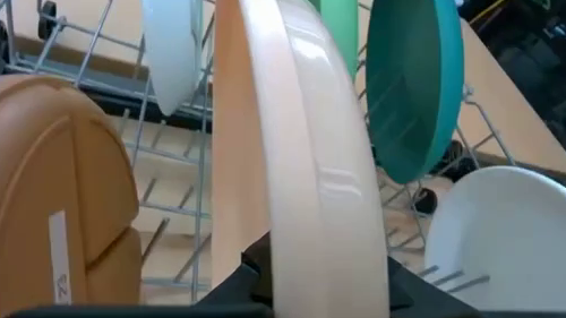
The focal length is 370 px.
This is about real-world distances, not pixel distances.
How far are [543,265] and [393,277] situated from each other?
1.028 ft

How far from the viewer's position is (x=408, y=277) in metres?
0.071

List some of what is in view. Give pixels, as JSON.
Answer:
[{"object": "peach plate", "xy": [294, 192]}, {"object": "brown plate", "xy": [13, 226]}]

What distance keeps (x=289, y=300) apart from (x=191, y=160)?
0.370 meters

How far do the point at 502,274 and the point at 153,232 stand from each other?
0.326m

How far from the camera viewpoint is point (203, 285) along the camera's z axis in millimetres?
331

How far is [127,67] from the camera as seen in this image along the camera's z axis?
0.432 metres

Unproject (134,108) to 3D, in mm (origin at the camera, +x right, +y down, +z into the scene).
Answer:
(-169, -57, 408)

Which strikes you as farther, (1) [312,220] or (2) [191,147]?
(2) [191,147]

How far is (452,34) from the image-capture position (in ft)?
1.147

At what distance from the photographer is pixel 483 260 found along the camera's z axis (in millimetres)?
354

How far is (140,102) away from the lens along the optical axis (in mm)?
413

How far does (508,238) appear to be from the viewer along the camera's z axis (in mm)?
335

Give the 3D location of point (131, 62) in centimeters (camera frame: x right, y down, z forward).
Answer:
(-18.1, -11.5, 43.3)

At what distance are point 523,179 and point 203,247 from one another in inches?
11.59

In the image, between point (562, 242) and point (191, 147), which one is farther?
point (191, 147)

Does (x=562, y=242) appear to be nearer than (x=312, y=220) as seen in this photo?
No

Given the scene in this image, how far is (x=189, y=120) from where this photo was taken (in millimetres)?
419
